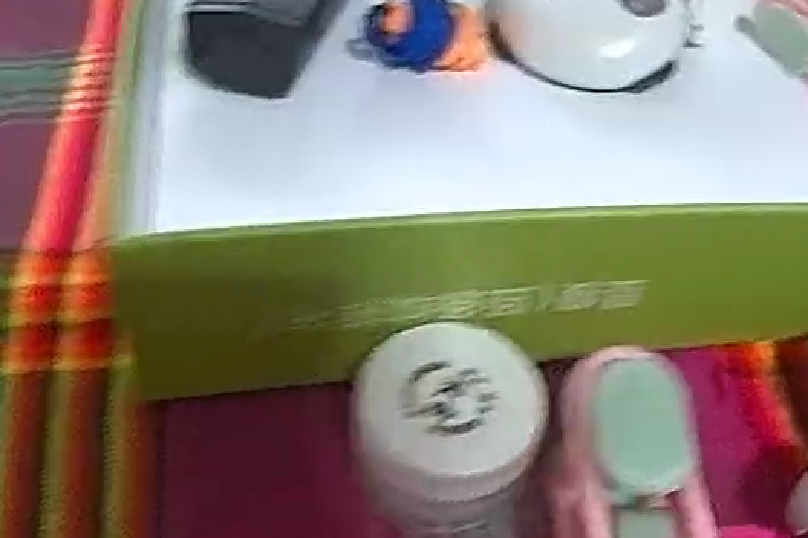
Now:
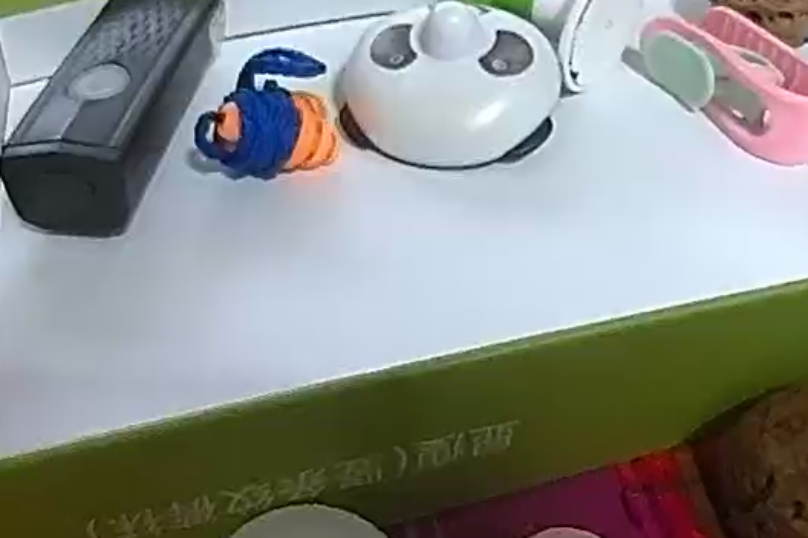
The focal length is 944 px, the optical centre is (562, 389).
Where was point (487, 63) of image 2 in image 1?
[627, 3]
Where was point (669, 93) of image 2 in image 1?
[774, 60]
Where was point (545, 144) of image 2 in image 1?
[666, 83]
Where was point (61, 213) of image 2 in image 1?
[233, 70]
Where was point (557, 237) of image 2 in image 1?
[671, 160]
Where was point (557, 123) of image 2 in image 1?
[679, 66]
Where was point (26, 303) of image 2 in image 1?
[190, 141]
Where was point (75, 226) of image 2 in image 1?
[242, 84]
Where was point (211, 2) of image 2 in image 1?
out of view
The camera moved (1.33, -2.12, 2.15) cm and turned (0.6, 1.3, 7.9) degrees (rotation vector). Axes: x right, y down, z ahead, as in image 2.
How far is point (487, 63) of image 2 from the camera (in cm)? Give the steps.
In image 1: (627, 3)
Lens distortion: too large to triangulate
Depth by eye ≈ 18.4 cm
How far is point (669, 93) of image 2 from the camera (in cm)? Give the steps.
In image 1: (774, 60)
Lens distortion: too large to triangulate
Depth by eye ≈ 21.8 cm
